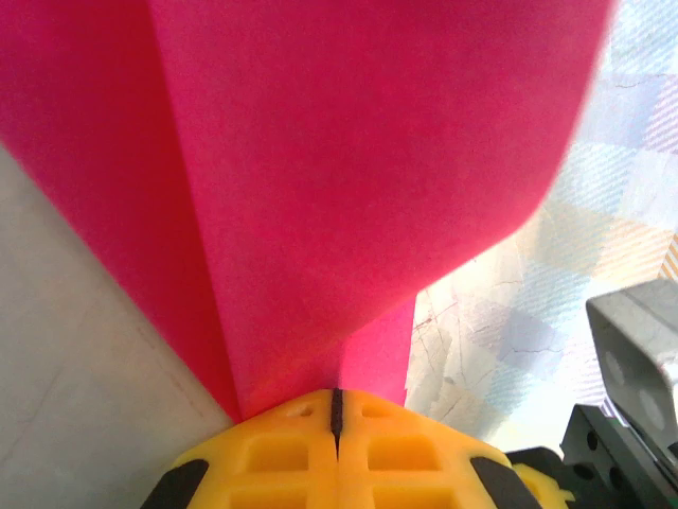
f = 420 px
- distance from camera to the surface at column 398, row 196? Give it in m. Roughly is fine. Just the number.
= 0.08
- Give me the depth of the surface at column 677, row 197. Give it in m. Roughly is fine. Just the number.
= 0.36
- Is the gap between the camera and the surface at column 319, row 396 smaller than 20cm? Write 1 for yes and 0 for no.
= 1
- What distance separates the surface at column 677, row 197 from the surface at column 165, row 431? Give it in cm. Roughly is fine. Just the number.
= 45
